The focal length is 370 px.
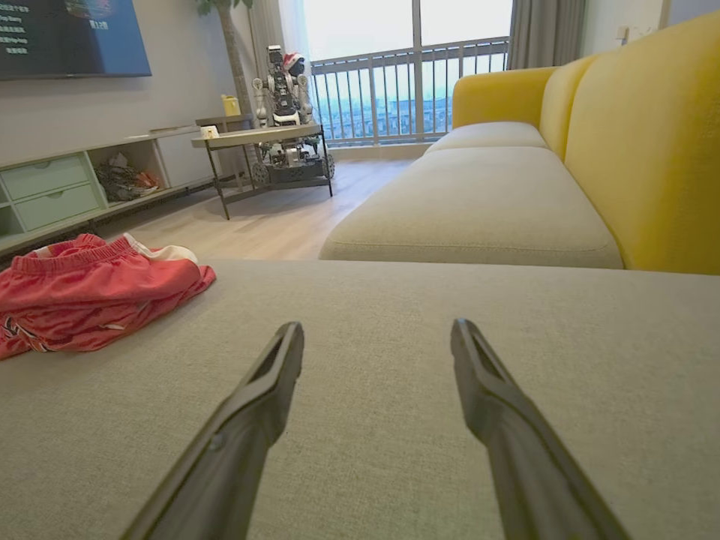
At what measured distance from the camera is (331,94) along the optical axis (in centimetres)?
424.7

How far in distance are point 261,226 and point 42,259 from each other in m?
1.796

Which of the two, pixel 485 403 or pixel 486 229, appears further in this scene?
pixel 486 229

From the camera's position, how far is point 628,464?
197 millimetres

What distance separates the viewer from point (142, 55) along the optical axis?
8.963ft

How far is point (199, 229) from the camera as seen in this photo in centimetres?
222.9

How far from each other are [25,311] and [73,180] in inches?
83.93

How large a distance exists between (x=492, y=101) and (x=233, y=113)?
6.738ft

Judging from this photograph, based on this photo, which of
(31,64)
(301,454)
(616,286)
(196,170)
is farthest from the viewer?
(196,170)

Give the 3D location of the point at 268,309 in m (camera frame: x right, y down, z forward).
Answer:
(-0.101, 0.044, 0.412)

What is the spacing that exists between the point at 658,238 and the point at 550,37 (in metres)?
3.394

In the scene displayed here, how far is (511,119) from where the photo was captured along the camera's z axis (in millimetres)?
2655

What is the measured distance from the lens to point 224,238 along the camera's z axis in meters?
2.014

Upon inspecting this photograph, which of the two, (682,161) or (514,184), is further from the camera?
(514,184)

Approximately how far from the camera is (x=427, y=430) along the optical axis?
0.777 feet

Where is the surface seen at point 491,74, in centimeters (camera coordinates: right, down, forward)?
(92.7, -137.2, 266.9)

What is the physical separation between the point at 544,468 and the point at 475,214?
706 mm

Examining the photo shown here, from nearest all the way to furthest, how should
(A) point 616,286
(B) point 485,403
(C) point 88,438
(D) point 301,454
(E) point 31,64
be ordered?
(B) point 485,403
(D) point 301,454
(C) point 88,438
(A) point 616,286
(E) point 31,64

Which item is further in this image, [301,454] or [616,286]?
[616,286]

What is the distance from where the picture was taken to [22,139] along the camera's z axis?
2122 millimetres

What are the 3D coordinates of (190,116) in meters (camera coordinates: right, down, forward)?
(-1.406, -1.268, 3.196)

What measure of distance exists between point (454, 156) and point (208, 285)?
111.4 cm

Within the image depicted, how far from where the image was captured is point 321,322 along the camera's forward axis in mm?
369
